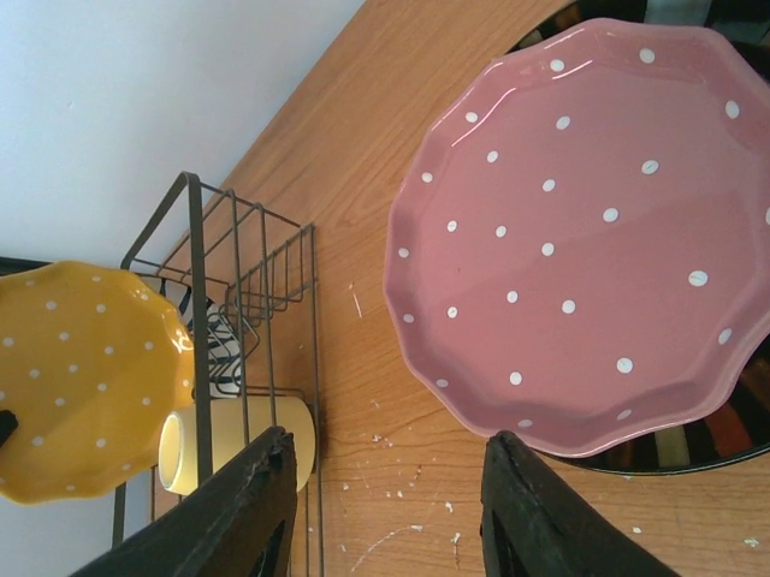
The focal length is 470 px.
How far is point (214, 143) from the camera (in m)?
0.603
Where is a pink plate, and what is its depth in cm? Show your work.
Pixel: (579, 271)
Edge pixels: (577, 27), (577, 456)
Size in pixels = 456 - 27 = 429 px
Real size: about 19.1 cm
Depth = focal length * real size / size in pixels = 470 * 19.1 / 429 = 20.9 cm
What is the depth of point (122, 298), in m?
0.430
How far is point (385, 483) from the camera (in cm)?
33.9
